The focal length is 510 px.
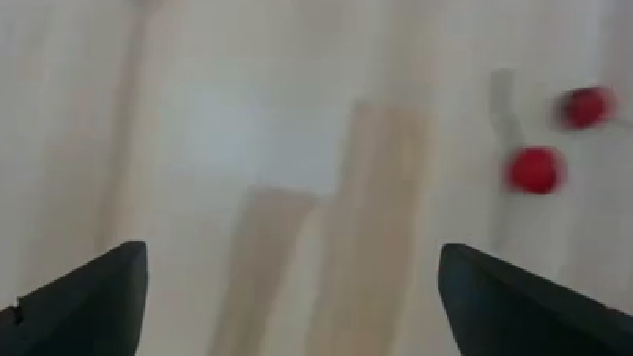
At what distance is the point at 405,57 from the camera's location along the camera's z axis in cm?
25.3

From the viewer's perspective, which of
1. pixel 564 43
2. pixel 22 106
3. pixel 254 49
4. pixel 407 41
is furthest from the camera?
pixel 564 43

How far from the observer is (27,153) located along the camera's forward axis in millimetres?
195

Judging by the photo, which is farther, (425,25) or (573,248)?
(573,248)

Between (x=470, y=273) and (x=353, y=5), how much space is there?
17.5 centimetres

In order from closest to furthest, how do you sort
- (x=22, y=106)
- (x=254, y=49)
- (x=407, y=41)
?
(x=22, y=106) < (x=254, y=49) < (x=407, y=41)

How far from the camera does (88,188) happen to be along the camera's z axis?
0.204 metres

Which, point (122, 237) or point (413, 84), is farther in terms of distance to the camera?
point (413, 84)

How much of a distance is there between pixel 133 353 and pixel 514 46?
0.247 metres

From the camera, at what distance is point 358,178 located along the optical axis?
0.246 m

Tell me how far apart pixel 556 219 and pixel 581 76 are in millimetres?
77

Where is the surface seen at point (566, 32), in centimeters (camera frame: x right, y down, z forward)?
(12.9, -7.6, 28.5)

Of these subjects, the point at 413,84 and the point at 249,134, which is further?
the point at 413,84

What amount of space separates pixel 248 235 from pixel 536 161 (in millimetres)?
145

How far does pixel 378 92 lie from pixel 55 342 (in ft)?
0.676

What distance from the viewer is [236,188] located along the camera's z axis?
22.6 cm

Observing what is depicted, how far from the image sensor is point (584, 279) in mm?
292

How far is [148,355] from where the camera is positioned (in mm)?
214

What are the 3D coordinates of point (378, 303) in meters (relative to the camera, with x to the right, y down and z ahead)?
(0.029, 0.060, 0.250)

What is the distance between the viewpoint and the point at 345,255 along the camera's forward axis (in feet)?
0.801

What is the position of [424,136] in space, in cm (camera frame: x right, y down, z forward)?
(5.1, -2.0, 25.7)

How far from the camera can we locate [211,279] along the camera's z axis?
223mm

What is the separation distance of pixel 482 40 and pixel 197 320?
7.66 inches
